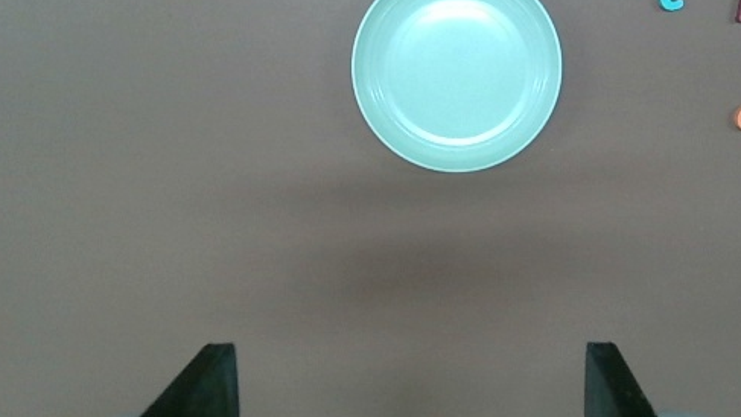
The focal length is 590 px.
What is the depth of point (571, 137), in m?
0.591
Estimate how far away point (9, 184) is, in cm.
59.3
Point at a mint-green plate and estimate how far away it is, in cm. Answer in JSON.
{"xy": [457, 49], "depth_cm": 56.9}
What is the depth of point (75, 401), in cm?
63.1
